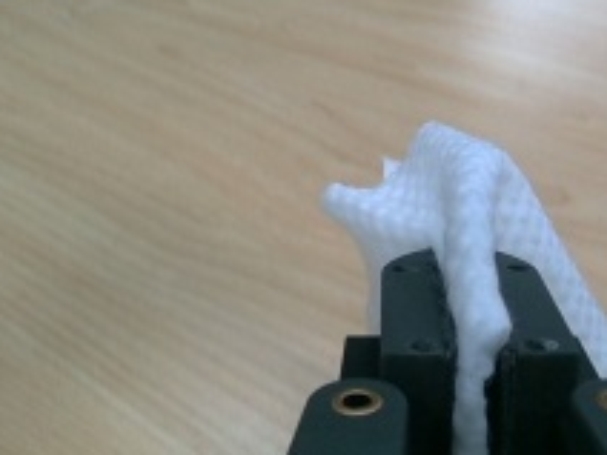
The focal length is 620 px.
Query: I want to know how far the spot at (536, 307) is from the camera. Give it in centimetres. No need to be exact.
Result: 8 cm.
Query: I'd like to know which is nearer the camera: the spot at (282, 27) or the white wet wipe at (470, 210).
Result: The white wet wipe at (470, 210).
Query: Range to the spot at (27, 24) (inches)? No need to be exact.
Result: 17 in.
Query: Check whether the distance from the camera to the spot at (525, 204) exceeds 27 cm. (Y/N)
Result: N.
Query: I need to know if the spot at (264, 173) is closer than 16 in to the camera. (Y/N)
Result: Y.
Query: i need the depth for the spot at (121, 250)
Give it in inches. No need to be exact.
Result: 10 in.
